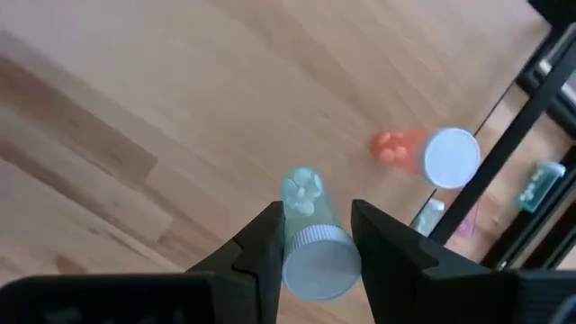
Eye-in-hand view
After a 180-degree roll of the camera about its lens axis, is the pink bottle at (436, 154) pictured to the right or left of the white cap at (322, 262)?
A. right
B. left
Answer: B
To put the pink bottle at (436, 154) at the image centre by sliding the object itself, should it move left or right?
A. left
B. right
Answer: A
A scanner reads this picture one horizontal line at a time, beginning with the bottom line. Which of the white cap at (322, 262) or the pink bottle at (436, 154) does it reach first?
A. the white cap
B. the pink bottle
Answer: A
